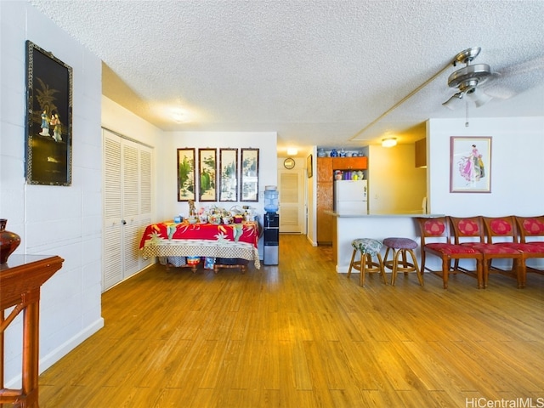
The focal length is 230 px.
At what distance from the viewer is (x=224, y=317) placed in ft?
7.75

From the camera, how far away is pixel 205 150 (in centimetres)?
454

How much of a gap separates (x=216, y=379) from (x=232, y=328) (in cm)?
61

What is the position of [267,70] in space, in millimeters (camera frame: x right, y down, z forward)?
(-46, -1318, 2285)

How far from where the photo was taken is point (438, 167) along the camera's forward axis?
149 inches

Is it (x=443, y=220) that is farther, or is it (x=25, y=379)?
(x=443, y=220)

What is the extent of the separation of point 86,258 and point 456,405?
9.30 ft

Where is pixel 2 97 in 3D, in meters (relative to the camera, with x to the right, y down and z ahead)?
(-1.60, -0.63, 1.38)

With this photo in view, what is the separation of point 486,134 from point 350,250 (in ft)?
9.49

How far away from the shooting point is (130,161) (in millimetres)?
3527

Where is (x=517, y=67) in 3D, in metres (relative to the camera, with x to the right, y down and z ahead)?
(2.42, -1.35, 2.29)

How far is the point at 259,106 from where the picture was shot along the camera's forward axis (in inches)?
127

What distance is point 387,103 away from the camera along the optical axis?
310 centimetres

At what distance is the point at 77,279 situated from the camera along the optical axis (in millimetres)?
1904

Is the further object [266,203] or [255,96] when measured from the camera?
[266,203]

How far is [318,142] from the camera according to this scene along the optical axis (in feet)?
17.9

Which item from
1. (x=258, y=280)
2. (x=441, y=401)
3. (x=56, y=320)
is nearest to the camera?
(x=441, y=401)

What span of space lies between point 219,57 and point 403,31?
4.93 feet

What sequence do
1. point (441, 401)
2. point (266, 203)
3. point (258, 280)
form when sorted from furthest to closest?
1. point (266, 203)
2. point (258, 280)
3. point (441, 401)

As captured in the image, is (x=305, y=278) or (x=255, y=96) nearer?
(x=255, y=96)

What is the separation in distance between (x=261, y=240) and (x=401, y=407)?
3.47 m

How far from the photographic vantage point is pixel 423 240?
3.55 meters

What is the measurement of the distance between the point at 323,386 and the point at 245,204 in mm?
3411
